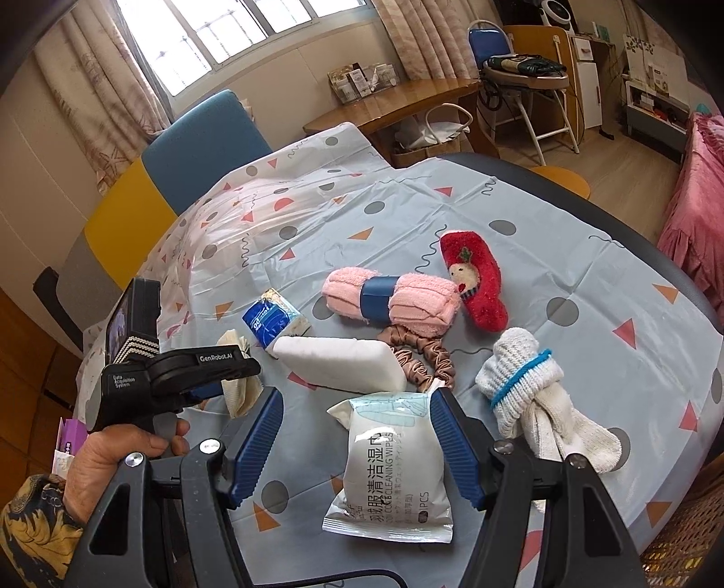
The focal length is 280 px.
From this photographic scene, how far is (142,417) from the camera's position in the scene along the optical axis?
0.428 ft

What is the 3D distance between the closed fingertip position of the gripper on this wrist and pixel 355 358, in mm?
51

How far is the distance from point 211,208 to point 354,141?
37.5cm

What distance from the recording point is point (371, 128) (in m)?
0.605

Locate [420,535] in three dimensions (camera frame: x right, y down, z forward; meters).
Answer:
(0.041, 0.138, 0.131)

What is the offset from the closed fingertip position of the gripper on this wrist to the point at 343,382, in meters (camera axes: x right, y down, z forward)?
(-0.010, 0.014, 0.080)

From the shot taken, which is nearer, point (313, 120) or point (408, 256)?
point (408, 256)

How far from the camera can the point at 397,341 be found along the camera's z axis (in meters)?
0.228

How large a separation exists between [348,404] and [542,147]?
175.4 cm

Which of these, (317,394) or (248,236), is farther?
(248,236)

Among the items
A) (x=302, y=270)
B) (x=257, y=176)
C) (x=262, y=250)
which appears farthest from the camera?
(x=257, y=176)

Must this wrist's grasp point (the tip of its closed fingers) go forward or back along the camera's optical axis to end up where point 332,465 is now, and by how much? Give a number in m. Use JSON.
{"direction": "forward", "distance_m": 0.068}

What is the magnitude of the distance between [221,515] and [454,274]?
227mm

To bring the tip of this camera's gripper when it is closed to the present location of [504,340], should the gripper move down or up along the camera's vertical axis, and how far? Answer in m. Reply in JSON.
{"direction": "up", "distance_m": 0.021}

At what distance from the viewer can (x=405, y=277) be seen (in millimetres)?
230

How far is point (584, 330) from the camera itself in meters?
0.165

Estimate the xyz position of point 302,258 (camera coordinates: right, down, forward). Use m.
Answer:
(-0.073, -0.079, 0.372)

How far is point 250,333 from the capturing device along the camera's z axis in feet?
1.084

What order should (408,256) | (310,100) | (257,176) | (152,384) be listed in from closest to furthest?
(152,384)
(408,256)
(257,176)
(310,100)

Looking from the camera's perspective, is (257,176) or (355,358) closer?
(355,358)

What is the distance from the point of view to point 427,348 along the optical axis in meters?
0.212

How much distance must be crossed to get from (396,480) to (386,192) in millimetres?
367

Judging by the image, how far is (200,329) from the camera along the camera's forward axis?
35.0cm

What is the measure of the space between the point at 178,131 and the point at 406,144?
29.69 inches

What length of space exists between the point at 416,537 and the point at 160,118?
125.9 centimetres

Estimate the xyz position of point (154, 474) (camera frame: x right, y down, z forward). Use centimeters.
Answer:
(-5.8, 4.6, 5.5)

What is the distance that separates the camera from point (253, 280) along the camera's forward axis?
0.379 m
